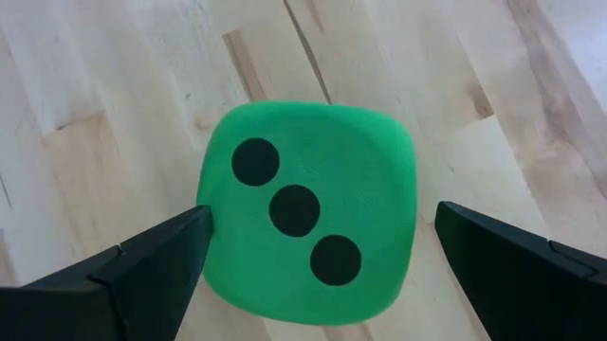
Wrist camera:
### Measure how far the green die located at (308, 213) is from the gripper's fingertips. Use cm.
1 cm

